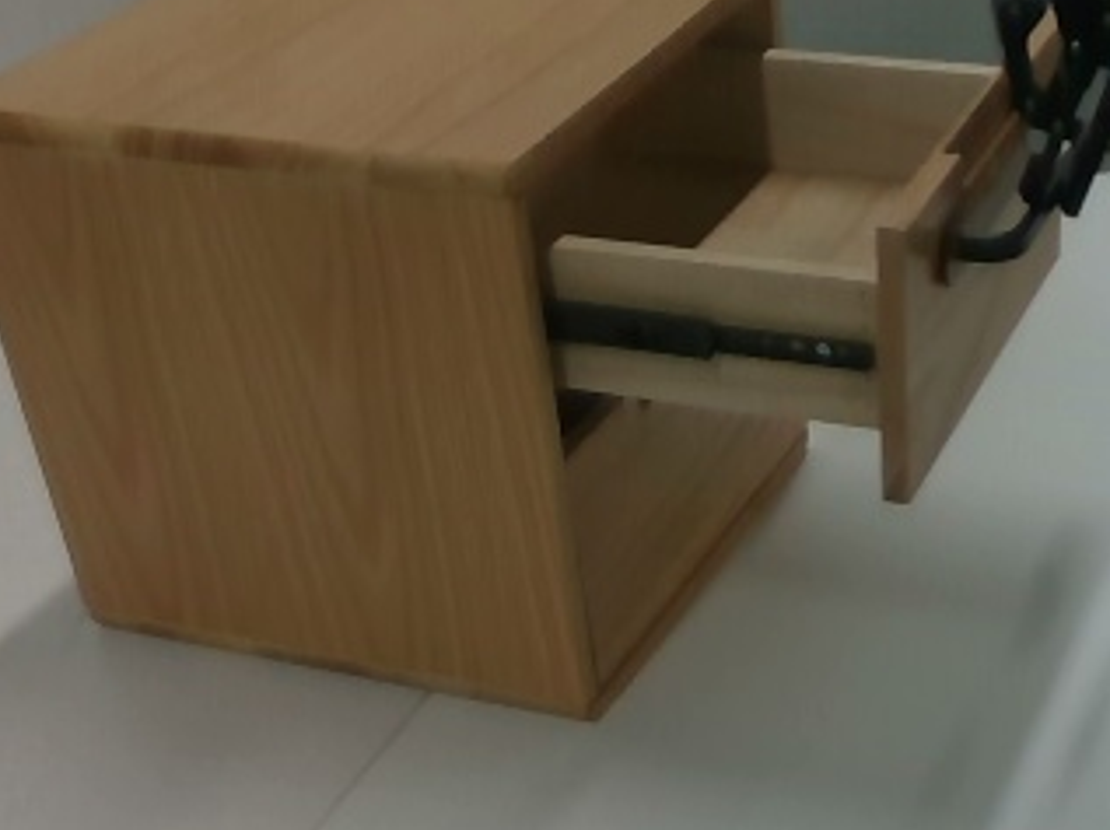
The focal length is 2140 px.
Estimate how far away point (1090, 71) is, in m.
1.058
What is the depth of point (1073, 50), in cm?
105.8
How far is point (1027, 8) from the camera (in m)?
1.051
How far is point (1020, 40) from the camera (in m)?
1.052
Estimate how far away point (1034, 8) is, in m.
1.051
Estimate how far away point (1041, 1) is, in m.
1.049
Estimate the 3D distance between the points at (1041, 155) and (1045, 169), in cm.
0.7
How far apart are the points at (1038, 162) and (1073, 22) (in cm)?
7.4
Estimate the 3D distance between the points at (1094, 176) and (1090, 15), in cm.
8.6
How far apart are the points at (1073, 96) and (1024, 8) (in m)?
0.050
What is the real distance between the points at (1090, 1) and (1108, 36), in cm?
1.9
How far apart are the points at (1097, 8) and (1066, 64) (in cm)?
4.1
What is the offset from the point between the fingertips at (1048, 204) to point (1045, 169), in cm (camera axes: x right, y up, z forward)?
-0.5, 1.3, -2.3
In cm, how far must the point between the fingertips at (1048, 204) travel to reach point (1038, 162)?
2.8
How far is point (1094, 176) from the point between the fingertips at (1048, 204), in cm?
2.8
